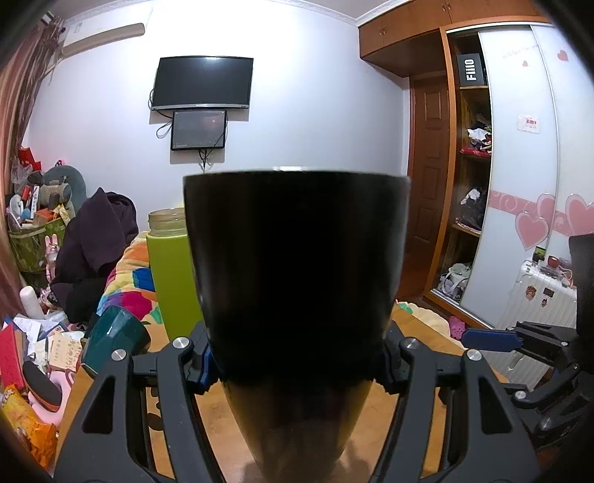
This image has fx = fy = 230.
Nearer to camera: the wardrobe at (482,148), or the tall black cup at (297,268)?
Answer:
The tall black cup.
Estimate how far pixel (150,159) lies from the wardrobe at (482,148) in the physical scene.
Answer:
2.31 meters.
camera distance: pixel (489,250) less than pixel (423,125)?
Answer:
Yes.
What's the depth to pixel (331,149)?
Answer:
1.91 meters.
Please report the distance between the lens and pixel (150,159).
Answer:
1.35 meters.
